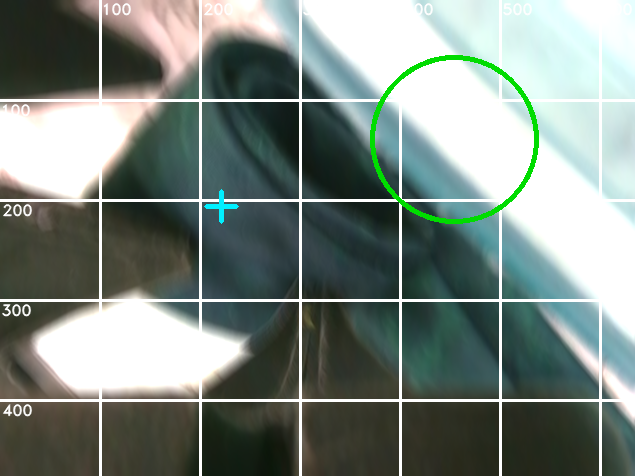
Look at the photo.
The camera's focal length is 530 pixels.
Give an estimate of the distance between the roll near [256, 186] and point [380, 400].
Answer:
0.089 meters
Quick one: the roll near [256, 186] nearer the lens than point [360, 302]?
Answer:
yes
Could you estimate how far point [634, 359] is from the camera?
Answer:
0.139 meters
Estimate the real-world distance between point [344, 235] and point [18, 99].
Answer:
0.111 meters
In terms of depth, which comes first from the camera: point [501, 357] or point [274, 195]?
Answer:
point [274, 195]
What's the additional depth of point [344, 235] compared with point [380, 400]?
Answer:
0.096 meters
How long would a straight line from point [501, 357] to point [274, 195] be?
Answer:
0.083 meters
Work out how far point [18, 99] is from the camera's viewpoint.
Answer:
0.162 meters
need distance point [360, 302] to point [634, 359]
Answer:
0.077 meters
